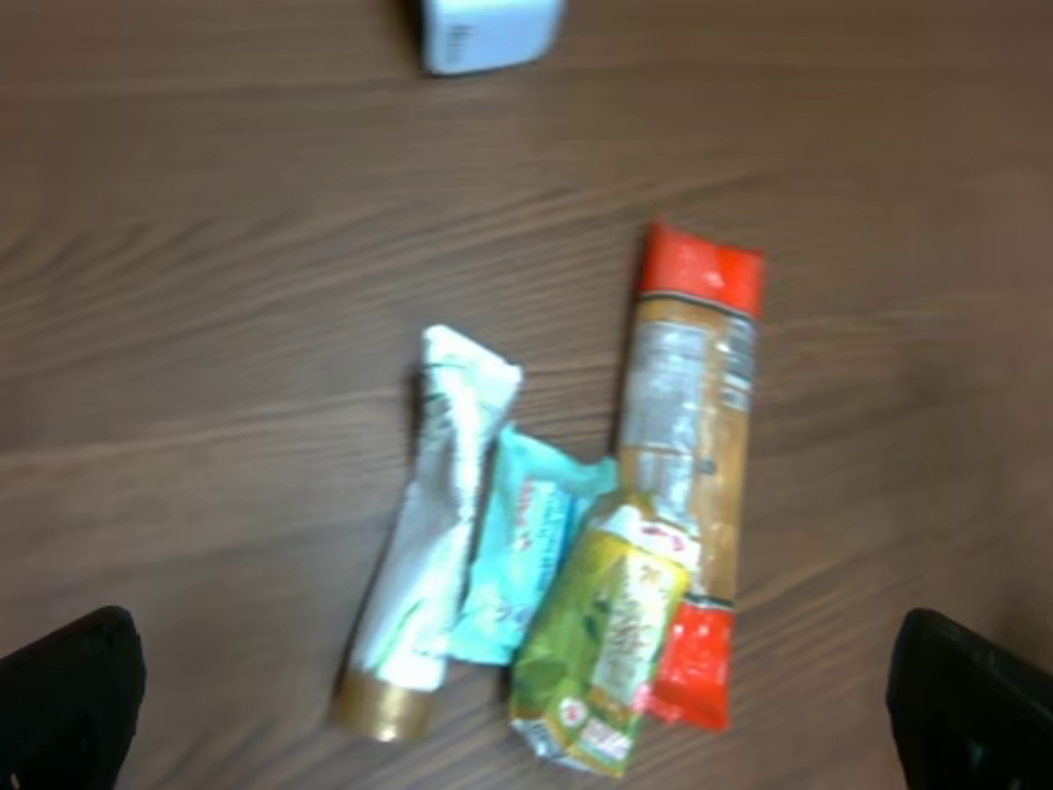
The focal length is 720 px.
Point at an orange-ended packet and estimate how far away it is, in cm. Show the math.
Pixel: (700, 286)
Endpoints: (621, 470), (742, 479)
Size in pixels = √((742 - 621)² + (479 - 470)²) = 121 px
Actual size ≈ 7.5 cm
Depth = focal length · actual size / size in pixels = 720 · 7.5 / 121 = 44.6 cm
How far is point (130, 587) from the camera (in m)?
0.36
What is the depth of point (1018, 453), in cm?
52.9
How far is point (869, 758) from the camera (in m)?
0.44
